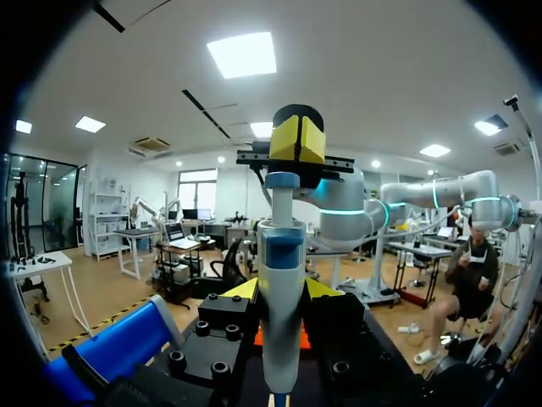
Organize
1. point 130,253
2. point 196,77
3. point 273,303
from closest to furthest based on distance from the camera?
point 273,303
point 196,77
point 130,253

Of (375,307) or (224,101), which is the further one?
(224,101)

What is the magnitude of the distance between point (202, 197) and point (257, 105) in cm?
407.4

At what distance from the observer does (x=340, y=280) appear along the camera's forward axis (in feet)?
9.550

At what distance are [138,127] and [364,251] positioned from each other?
589.6 cm

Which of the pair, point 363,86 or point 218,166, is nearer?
point 363,86

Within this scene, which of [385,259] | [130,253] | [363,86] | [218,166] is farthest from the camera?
[218,166]

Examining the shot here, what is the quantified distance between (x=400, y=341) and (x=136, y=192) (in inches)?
239.56

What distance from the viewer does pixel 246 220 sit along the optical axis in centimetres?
475.5

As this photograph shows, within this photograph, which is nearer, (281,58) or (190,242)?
(281,58)

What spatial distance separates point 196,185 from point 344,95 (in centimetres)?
517.4

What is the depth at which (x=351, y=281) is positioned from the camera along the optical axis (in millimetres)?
2390

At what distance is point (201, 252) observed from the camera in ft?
14.233

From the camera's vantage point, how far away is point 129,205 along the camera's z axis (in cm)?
346.6

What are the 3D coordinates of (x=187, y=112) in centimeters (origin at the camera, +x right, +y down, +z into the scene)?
(-139.5, -150.4, 214.9)

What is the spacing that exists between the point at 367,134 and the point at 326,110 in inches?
44.16

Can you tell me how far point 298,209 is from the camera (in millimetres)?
5361

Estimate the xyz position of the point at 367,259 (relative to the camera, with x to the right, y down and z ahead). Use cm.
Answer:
(224.9, 123.7, 415.7)

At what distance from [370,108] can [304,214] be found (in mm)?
3734

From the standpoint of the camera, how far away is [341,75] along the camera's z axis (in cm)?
145.1

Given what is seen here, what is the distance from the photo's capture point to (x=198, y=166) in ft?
16.896

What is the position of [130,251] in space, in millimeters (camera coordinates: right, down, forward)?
(-3873, 1022, 3393)

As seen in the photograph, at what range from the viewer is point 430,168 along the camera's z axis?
12.819 feet
